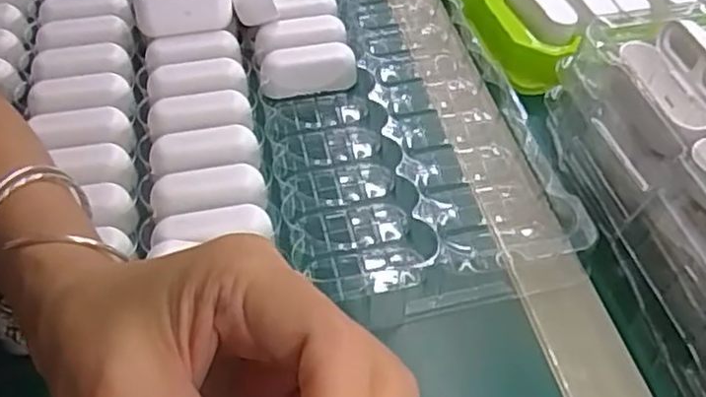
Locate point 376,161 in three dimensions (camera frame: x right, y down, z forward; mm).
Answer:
(14, -24, 420)

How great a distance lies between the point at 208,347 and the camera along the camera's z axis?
7.32 inches

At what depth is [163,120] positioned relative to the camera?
402 millimetres

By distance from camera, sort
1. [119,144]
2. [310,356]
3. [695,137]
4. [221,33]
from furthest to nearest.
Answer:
[221,33] > [119,144] > [695,137] > [310,356]

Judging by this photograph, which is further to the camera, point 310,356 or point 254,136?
point 254,136

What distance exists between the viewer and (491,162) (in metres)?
0.416

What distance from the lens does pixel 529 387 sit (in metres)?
0.343

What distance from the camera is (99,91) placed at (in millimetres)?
410

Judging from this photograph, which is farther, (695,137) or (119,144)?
(119,144)

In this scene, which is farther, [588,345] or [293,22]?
[293,22]

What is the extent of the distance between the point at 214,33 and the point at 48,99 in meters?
0.116

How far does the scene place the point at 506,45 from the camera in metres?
0.478

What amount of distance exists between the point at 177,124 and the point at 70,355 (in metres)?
0.232

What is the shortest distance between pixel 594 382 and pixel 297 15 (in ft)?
0.958

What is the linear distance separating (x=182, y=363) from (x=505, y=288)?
21.9 cm

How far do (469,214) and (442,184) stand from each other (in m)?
0.025

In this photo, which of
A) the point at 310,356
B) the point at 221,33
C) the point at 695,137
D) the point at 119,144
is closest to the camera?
the point at 310,356

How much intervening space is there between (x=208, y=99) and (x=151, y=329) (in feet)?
0.816

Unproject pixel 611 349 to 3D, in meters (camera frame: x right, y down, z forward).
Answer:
(0.128, 0.074, 0.355)

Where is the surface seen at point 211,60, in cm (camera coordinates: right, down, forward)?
(-9.3, -9.1, 43.3)

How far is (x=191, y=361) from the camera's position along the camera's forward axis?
0.185 meters

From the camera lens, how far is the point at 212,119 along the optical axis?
1.322 feet

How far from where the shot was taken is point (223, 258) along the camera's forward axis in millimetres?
188
